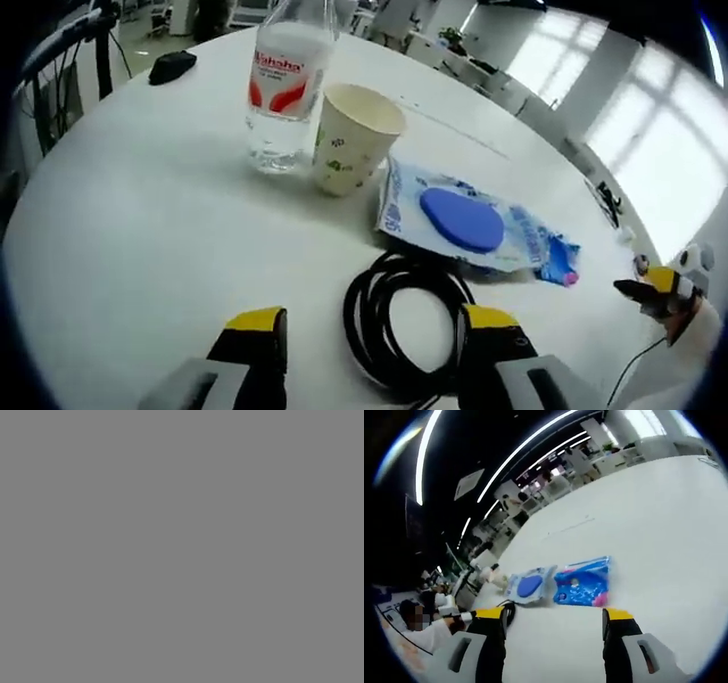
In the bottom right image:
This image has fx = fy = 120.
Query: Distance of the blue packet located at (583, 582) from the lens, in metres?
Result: 0.239m
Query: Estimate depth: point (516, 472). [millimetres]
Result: 3669mm
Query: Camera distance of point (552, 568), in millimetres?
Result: 315mm
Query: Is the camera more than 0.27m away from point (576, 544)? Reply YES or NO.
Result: YES
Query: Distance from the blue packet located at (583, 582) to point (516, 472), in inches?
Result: 188.6in
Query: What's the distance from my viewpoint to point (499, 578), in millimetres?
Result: 400mm
